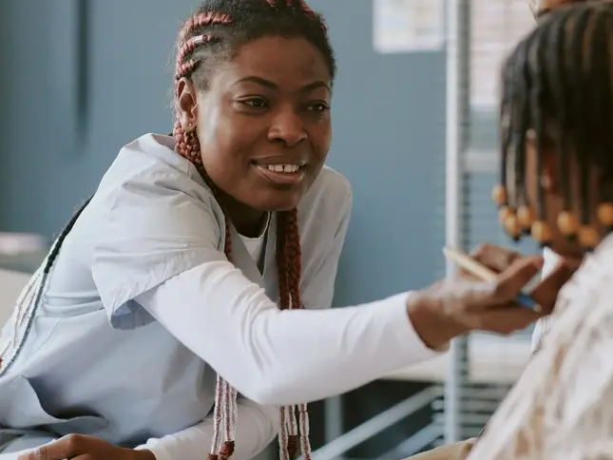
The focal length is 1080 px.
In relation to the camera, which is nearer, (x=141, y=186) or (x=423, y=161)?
(x=141, y=186)

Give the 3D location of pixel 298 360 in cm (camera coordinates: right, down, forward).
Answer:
(-1, 13, 107)

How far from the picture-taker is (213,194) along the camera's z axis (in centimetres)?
138

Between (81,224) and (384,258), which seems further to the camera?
(384,258)

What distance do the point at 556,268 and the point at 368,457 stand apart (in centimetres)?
267

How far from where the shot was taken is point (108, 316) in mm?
1319

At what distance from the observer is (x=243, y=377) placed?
3.68ft

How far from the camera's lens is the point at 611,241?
0.82 meters

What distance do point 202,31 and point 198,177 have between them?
0.19m

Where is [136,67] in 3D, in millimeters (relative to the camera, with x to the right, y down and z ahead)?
(-599, -575, 3826)

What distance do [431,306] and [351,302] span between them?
2.52m

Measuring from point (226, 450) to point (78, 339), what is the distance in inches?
9.5

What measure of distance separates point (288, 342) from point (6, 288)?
0.95 metres

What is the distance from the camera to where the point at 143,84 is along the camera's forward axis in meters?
3.81

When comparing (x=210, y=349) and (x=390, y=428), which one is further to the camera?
(x=390, y=428)

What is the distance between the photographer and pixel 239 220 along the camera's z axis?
1444 mm

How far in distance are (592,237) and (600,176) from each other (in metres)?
0.05

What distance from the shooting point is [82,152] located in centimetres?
392

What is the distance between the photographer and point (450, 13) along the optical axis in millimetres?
2889

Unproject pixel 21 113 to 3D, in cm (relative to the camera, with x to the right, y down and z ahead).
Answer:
(-105, -43, 401)

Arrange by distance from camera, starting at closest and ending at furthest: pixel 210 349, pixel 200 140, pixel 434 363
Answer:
pixel 210 349 < pixel 200 140 < pixel 434 363

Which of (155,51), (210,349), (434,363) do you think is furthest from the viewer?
(155,51)

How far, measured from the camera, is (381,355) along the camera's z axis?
3.35ft
